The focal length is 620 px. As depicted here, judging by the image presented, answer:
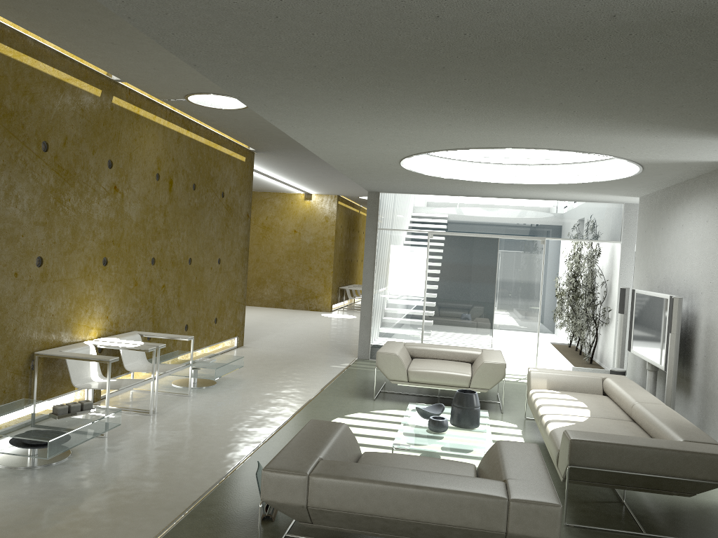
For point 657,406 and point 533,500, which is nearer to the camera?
point 533,500

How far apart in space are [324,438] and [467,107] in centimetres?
231

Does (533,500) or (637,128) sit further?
(637,128)

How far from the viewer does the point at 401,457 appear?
392 centimetres

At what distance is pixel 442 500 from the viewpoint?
9.83 ft

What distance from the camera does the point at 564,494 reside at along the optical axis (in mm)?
4611

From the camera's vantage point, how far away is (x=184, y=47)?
3.21 meters

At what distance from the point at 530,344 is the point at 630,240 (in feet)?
7.06

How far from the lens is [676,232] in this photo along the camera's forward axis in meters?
6.89

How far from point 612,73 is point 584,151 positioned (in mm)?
2291

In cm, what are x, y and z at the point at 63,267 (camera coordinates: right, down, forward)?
(-273, -1, 573)

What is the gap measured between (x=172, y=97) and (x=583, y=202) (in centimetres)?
609

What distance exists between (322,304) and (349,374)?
29.0 feet

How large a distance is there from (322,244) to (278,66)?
14004 mm

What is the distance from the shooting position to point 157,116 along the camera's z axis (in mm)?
7244

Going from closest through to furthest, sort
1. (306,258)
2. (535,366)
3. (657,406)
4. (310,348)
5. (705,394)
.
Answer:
(657,406) → (705,394) → (535,366) → (310,348) → (306,258)

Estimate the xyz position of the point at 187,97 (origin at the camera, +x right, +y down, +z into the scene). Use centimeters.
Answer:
(-188, -188, 681)

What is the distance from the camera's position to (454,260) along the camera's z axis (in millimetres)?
9730

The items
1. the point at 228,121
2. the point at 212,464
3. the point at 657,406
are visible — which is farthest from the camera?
the point at 228,121

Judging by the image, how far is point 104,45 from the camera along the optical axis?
519cm

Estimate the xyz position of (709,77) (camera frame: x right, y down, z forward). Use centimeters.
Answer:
(179, -98, 317)

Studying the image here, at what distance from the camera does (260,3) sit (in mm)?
2577

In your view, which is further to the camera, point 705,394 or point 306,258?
point 306,258
